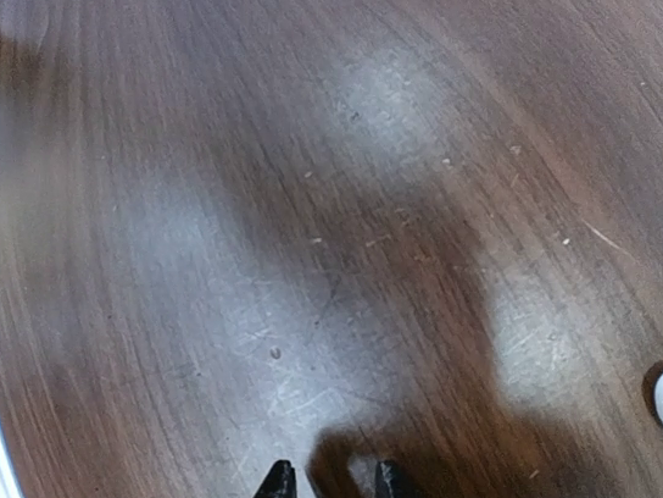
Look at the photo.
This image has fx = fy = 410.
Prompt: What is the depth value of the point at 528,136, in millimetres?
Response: 95 mm

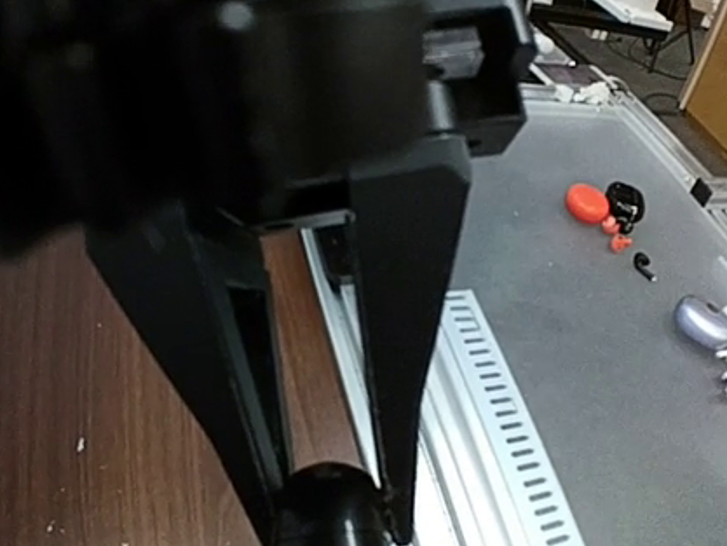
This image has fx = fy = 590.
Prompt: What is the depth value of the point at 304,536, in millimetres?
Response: 91 mm

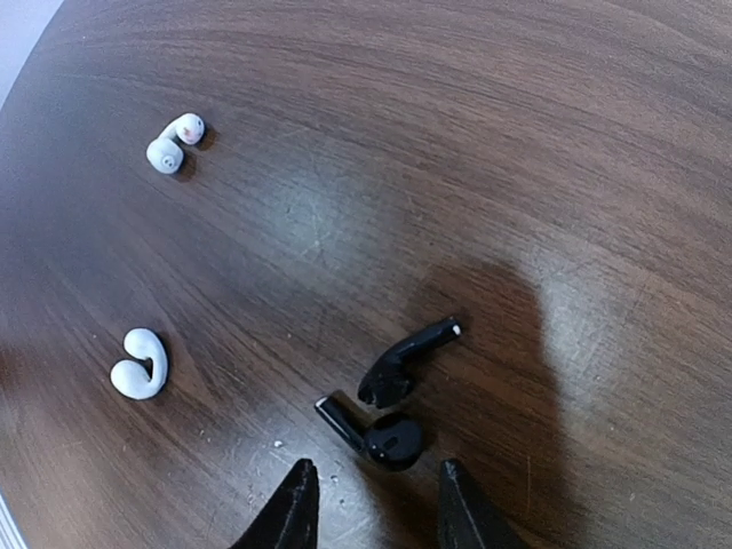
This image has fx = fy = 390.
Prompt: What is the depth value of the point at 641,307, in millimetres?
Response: 86 mm

